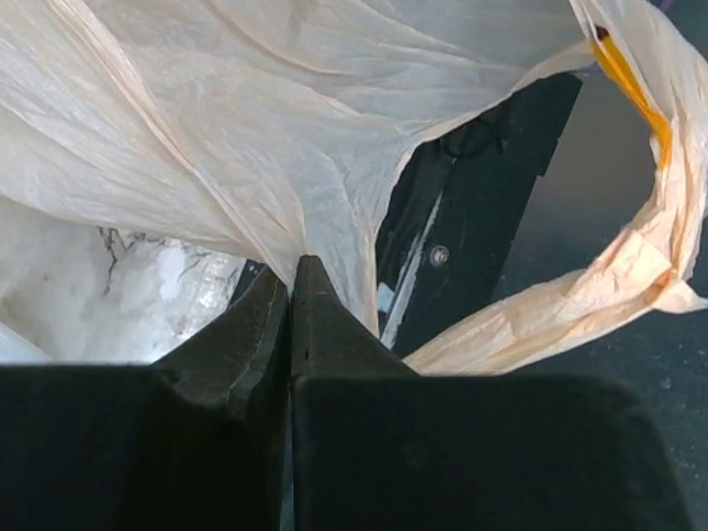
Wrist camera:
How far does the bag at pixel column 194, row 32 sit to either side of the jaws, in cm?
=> Left: 4.3 centimetres.
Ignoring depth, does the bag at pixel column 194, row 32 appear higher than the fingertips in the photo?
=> Yes.
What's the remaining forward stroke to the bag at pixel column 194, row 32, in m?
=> 0.116 metres.
